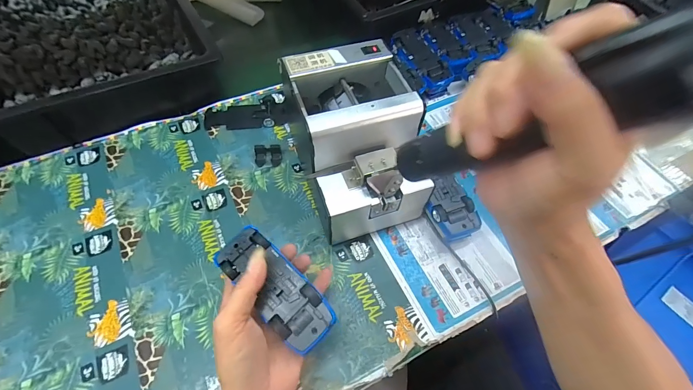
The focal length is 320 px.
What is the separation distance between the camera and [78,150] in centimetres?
46.5

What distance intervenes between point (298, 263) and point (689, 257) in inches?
27.81

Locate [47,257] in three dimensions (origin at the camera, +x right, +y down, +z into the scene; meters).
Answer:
(-0.355, 0.074, 0.384)

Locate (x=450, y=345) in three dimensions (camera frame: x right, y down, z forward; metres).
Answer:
(0.175, 0.253, 0.545)

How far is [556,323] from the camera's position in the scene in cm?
23.7

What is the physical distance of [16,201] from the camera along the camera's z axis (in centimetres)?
42.2

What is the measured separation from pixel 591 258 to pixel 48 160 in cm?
63.0

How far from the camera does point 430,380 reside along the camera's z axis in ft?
1.69

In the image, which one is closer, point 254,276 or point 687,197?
point 254,276

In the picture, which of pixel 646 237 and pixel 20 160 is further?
pixel 646 237

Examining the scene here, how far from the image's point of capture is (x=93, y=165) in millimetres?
454

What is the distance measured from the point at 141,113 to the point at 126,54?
0.323 ft

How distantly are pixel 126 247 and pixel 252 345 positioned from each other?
240mm

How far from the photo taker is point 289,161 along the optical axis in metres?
0.47

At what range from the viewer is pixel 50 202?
0.42 meters

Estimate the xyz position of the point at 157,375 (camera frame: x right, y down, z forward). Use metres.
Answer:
(-0.191, 0.182, 0.326)

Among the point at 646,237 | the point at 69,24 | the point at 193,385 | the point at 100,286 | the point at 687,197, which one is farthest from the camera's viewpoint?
the point at 687,197

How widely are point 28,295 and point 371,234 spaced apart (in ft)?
1.30

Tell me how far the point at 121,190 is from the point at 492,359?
625mm

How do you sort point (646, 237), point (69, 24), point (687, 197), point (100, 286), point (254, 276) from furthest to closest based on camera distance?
point (687, 197)
point (646, 237)
point (69, 24)
point (100, 286)
point (254, 276)

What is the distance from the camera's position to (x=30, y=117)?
15.82 inches

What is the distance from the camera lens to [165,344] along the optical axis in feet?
1.12

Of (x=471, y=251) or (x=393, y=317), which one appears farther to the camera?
(x=471, y=251)
